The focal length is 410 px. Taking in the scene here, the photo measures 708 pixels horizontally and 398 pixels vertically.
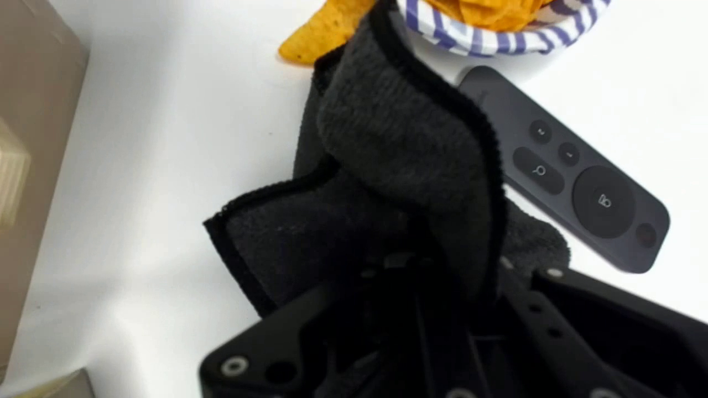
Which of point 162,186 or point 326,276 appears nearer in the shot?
point 326,276

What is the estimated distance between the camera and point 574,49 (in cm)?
23.7

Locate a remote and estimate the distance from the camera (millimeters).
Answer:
(569,177), 217 millimeters

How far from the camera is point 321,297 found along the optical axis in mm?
108

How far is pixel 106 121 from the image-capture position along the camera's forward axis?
178 mm

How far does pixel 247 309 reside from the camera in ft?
0.586

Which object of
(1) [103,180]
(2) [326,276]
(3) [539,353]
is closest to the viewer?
(3) [539,353]

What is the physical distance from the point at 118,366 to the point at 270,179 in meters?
0.099

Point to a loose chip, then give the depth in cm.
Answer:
(323, 33), 20.4 cm

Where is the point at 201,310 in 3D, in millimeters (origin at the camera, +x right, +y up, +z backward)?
(-67, -48, -175)

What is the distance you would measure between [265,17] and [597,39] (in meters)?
0.192

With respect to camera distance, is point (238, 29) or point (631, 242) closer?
point (238, 29)

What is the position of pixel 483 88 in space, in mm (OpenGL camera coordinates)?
(67, 59, -214)

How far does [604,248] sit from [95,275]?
244mm

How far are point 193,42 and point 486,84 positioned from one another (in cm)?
14.8

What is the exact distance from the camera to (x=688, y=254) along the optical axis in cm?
23.2

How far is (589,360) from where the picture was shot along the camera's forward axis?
0.255 feet

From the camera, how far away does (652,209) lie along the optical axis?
0.740 ft

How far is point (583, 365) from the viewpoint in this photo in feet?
0.251
